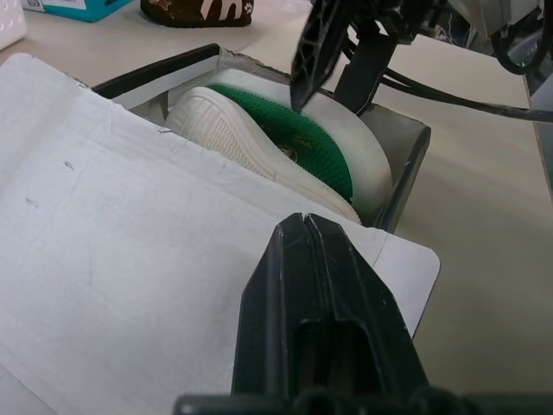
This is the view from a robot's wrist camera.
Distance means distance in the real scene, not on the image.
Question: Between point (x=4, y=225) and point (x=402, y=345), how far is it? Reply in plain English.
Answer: About 14.6 cm apart.

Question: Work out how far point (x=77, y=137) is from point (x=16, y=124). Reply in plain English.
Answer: Around 2.9 cm.

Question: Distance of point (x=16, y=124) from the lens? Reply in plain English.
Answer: I'd say 14.7 cm.

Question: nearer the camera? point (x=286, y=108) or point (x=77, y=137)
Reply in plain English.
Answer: Point (x=77, y=137), I think.

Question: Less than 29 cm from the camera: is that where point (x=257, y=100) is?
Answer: Yes

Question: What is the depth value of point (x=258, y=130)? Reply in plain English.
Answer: Roughly 18.0 cm.

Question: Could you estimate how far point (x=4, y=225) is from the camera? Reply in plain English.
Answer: I'd say 13.0 cm.

